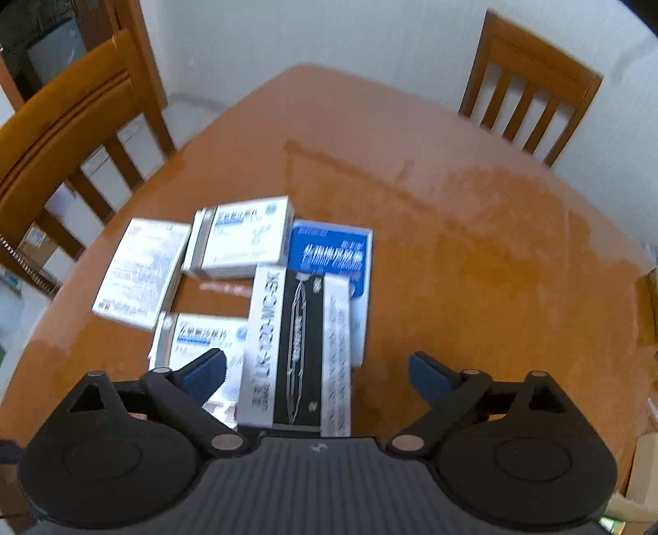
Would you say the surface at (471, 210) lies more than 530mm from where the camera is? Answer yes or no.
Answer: no
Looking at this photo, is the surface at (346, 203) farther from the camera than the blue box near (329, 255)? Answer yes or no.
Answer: yes
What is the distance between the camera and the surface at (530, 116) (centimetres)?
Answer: about 67.7cm
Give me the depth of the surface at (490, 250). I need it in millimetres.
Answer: about 287mm
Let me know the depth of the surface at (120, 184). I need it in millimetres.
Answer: about 1286mm
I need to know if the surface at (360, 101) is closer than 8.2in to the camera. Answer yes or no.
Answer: no
